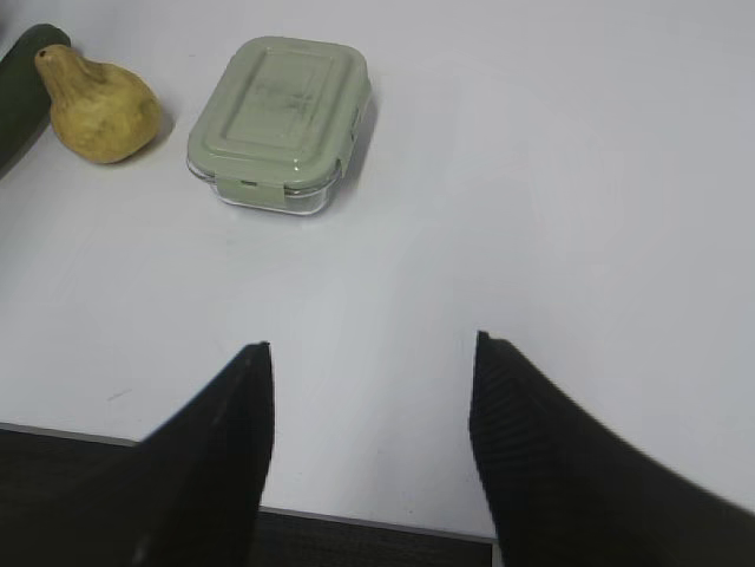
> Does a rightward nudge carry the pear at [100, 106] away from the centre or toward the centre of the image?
toward the centre
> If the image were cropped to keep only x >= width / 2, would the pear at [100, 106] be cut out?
yes
